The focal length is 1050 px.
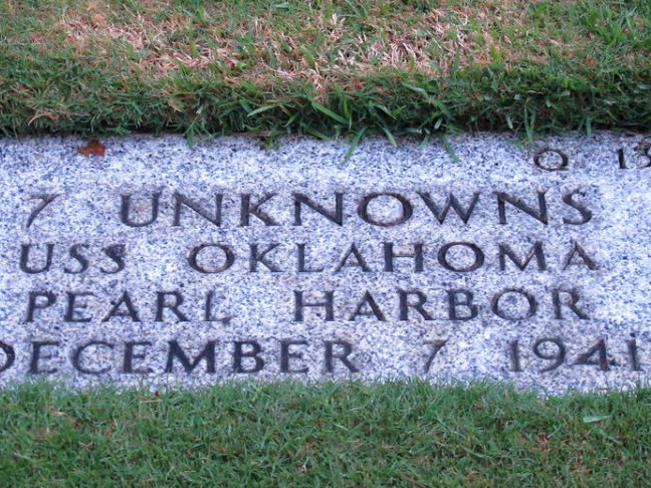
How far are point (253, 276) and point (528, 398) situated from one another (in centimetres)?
84

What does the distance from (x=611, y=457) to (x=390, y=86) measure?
1.39 m

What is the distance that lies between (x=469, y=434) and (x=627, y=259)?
0.78 m

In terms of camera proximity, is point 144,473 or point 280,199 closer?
point 144,473

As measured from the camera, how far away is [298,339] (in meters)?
2.88

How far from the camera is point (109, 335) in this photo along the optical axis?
2.87 metres

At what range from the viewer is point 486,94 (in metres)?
3.36

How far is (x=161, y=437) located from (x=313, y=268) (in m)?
0.68

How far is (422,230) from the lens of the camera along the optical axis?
3110 millimetres

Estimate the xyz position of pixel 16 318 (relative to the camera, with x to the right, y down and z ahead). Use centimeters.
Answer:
(-86, 21, 291)

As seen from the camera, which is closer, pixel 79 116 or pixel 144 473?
pixel 144 473

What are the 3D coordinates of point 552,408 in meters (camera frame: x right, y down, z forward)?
(0.58, 0.42, 2.70)

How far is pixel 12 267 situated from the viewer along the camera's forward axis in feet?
9.90

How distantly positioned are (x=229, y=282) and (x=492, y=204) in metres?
0.83

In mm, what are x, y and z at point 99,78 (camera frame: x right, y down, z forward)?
(-735, -539, 3404)

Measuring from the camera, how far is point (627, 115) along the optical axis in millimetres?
3370

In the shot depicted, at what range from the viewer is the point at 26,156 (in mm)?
3298

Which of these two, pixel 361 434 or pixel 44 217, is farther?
pixel 44 217

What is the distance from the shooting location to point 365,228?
3116mm

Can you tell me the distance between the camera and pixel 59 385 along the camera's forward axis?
9.08 feet

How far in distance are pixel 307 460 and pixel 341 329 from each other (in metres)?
0.43
